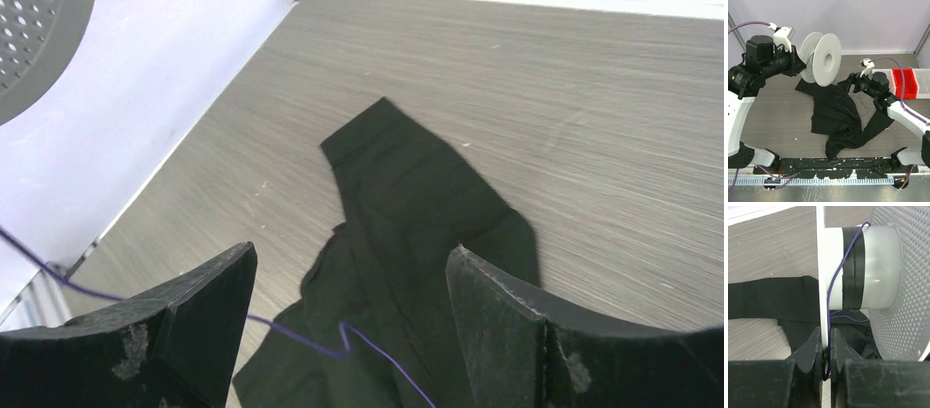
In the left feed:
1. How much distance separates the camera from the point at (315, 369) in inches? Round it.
14 in
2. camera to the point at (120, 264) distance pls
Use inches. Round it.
23 in
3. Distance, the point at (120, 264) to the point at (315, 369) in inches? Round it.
16 in
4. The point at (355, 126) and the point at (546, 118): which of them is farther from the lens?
The point at (355, 126)
